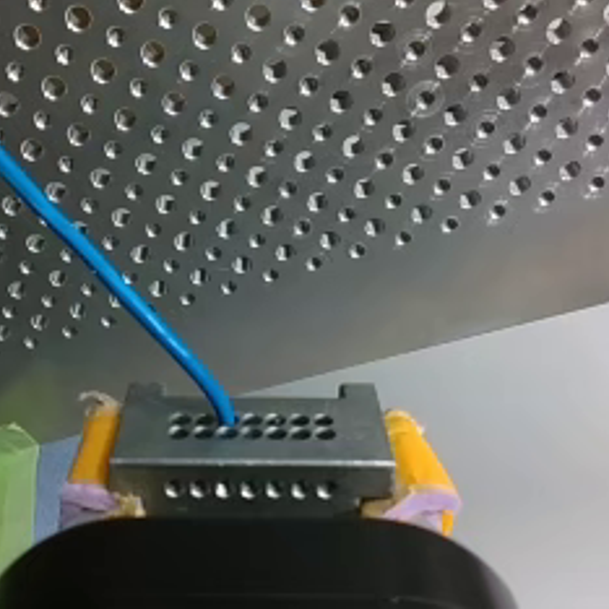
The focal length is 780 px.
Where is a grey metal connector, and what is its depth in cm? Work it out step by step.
Pixel: (248, 464)
Edges: (113, 448), (391, 448)
Apparent size = 391 - 113 = 278 px
True size ≈ 4.1 cm
Depth = focal length · true size / apparent size = 780 · 4.1 / 278 = 11.5 cm
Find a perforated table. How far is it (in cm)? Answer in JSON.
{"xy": [472, 141], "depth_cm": 31.0}
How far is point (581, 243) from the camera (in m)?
0.343
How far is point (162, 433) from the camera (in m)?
0.119
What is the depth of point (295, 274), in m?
0.351
